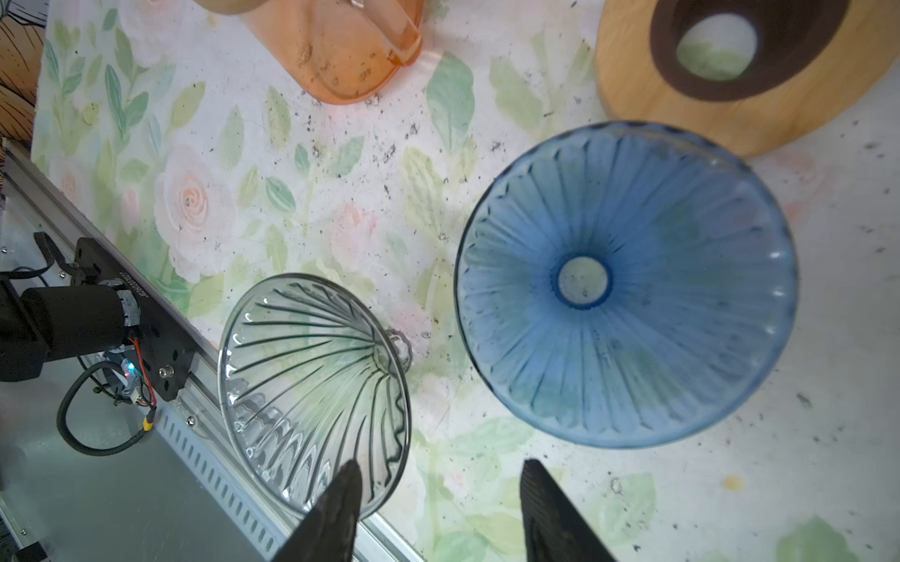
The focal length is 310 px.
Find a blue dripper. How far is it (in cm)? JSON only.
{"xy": [626, 282], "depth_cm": 14.6}
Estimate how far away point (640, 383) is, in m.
0.11
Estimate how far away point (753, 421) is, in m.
0.15
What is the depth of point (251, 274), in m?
0.27
